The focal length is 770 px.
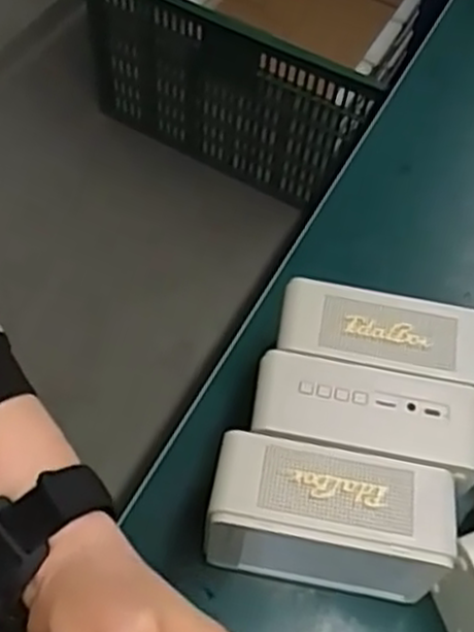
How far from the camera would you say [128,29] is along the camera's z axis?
1.471 meters

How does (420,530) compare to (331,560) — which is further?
(331,560)

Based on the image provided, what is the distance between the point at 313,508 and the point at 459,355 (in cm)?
13.7

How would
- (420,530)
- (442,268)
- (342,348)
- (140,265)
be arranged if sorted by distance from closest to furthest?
(420,530) < (342,348) < (442,268) < (140,265)

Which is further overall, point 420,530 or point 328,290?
point 328,290

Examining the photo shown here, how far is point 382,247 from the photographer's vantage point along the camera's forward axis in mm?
692

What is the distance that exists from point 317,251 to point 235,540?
28.8cm

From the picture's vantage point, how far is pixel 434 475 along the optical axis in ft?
1.531

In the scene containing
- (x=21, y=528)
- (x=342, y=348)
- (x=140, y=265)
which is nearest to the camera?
(x=21, y=528)

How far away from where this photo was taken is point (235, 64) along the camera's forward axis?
1373 millimetres

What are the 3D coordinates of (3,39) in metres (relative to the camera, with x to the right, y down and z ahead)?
(-0.606, -0.715, 1.925)

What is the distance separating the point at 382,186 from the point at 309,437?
325 mm

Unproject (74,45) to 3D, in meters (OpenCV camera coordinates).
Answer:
(-0.398, -0.659, 1.819)

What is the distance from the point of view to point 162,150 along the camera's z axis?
1744 millimetres

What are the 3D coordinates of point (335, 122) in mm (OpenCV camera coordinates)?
(181, -356, 1392)

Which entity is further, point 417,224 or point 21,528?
point 417,224

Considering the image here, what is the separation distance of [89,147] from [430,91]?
1239 mm

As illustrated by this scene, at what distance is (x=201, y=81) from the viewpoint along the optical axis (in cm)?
146.9

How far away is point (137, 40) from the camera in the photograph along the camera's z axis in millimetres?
1480

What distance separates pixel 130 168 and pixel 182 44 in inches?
17.98

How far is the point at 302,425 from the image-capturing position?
0.473 m

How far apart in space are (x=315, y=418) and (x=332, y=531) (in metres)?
0.064

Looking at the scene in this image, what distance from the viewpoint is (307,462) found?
1.524ft
